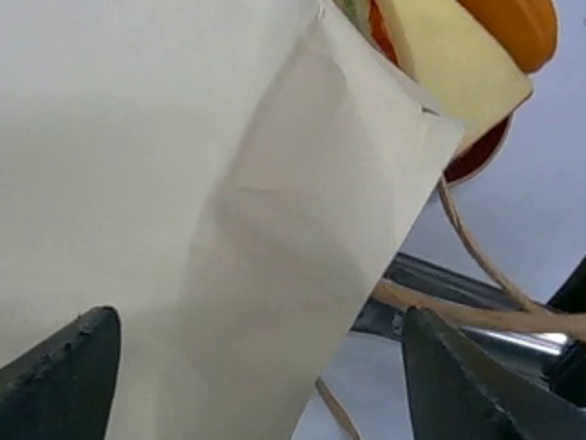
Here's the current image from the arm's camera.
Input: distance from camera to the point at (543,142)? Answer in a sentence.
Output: The point at (543,142) lies at roughly 56.8 cm from the camera.
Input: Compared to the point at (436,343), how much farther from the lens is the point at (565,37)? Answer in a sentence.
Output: The distance from the camera to the point at (565,37) exceeds that to the point at (436,343) by 53.0 cm.
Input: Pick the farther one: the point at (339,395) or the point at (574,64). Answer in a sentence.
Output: Given the point at (339,395) and the point at (574,64), the farther one from the lens is the point at (574,64).
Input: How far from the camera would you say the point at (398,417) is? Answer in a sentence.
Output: As far as I can tell, the point at (398,417) is 39.2 cm from the camera.
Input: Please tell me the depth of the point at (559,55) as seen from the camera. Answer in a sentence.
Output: From where the picture was taken, the point at (559,55) is about 63.3 cm away.
